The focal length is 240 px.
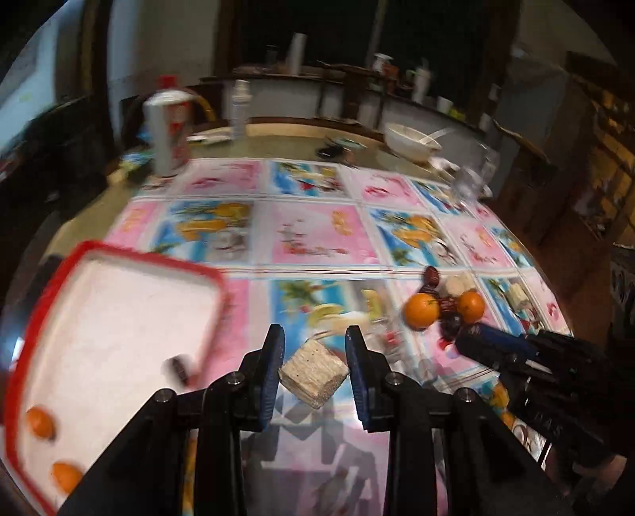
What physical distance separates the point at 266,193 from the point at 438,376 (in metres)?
0.333

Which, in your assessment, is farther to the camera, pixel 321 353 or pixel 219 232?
pixel 219 232

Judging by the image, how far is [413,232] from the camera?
0.351 metres

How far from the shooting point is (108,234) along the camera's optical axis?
0.809 feet

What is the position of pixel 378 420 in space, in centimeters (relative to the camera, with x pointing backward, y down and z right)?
(-6.4, 4.8, 2.0)

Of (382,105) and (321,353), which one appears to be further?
(382,105)

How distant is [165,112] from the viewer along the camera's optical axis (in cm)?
27.2

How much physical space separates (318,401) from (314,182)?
0.364 metres

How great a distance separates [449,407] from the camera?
0.206 feet

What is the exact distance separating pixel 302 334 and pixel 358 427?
96 mm

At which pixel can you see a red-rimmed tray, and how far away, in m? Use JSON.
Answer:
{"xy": [115, 318], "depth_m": 0.174}

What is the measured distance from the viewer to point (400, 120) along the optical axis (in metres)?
1.285

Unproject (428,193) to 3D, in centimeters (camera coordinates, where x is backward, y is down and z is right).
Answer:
(-46.7, -16.0, 24.3)

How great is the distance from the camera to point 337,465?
0.138 m

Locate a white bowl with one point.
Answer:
(410, 139)

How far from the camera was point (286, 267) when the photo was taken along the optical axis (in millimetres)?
261

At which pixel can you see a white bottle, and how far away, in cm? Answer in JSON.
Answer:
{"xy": [240, 106], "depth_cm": 48.6}

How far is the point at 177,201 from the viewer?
1.027 ft

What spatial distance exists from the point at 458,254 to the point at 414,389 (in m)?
0.332

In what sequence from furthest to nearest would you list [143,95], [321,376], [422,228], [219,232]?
[143,95] > [422,228] > [219,232] > [321,376]
